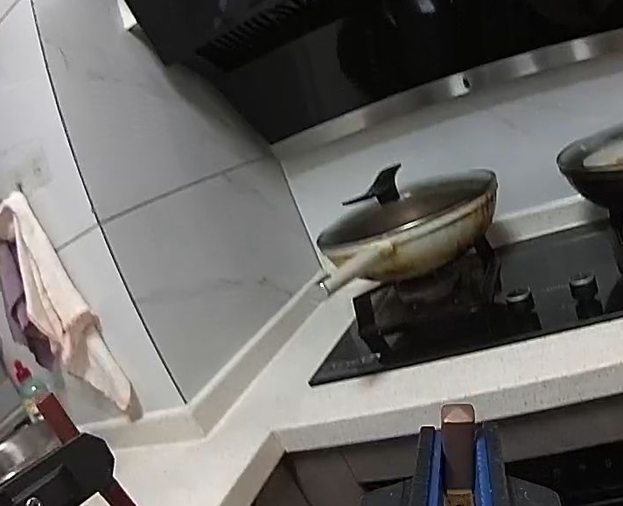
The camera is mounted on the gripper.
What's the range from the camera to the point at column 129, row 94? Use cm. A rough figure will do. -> 87 centimeters
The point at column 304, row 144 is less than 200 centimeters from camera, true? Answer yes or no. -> Yes
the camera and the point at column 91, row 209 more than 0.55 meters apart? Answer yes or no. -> Yes
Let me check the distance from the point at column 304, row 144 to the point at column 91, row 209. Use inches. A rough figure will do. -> 21 inches
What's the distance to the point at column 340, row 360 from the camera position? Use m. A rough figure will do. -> 0.85 meters
